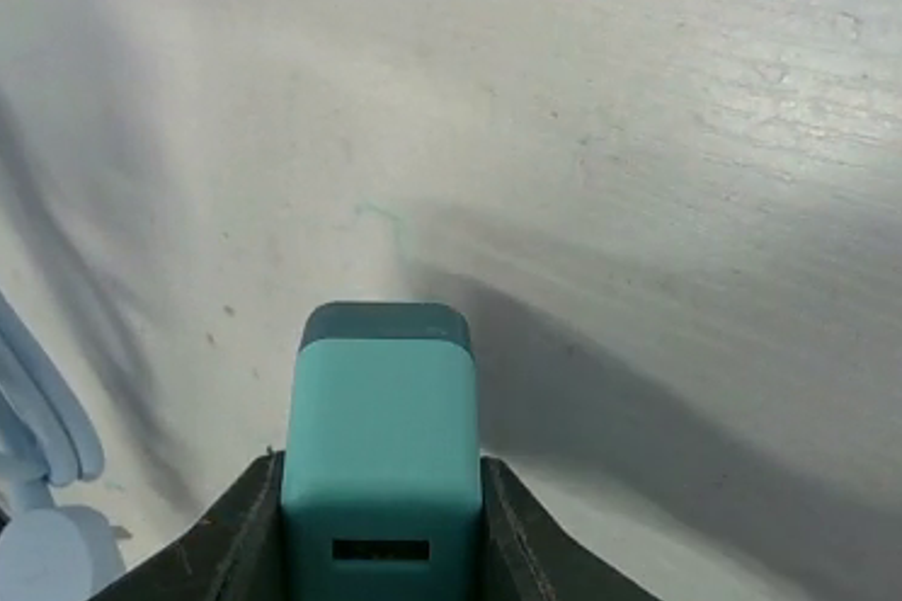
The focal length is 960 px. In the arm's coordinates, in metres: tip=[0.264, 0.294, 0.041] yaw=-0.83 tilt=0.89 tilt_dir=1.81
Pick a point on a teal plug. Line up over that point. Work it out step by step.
Teal plug: at (381, 473)
Spot straight below the gripper: (514, 411)
Offset right in the image ≈ 0.016 m, ignoring height (the point only appears left of the landing spot because of the viewpoint)
Offset up in the image ≈ 0.016 m, ignoring height (the point only appears below the landing spot because of the viewpoint)
Image right, in the arm's axes = (cos(yaw), sin(yaw)) = (cos(-0.83), sin(-0.83)) = (0.675, -0.738)
Image up, in the arm's axes = (-sin(yaw), cos(yaw)) = (0.738, 0.675)
Move = offset right · image right + offset up · image up = 0.016 · (0.675, -0.738) + 0.016 · (0.738, 0.675) = (0.023, -0.001) m
Target = tip + move = (0.264, 0.294) + (0.023, -0.001) = (0.287, 0.293) m
Distance to move = √(0.023² + (-0.001)²) = 0.023 m
Already lined up (within 0.02 m)? 0.023 ≥ 0.02, so no
